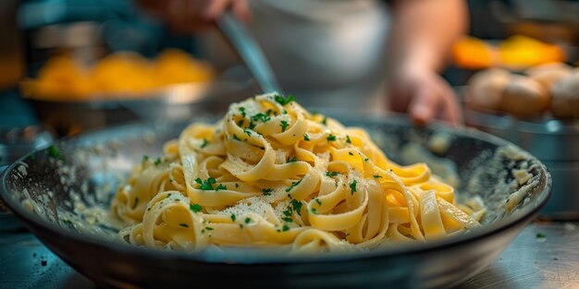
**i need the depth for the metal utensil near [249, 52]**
About 0.807 m.

